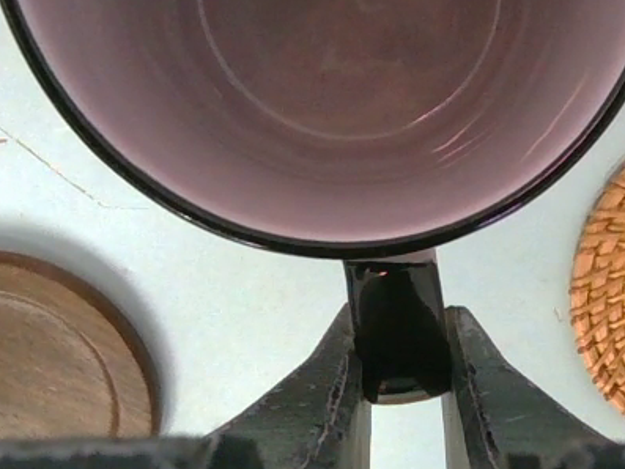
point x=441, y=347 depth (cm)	11
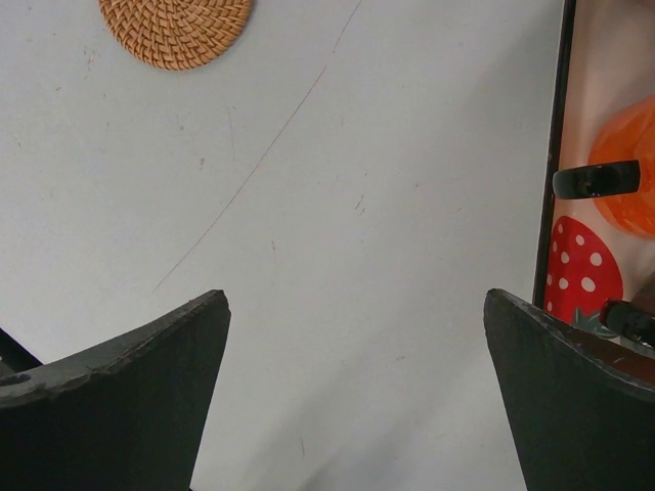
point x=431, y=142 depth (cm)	27
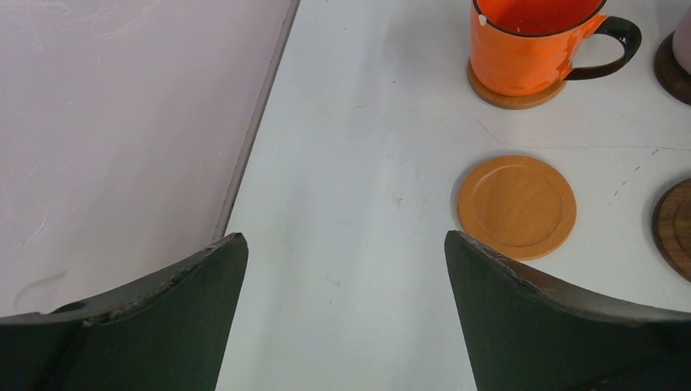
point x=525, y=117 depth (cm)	31
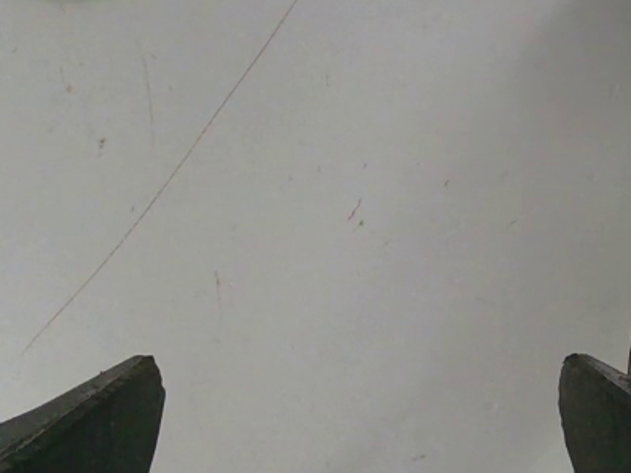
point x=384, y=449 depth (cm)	28
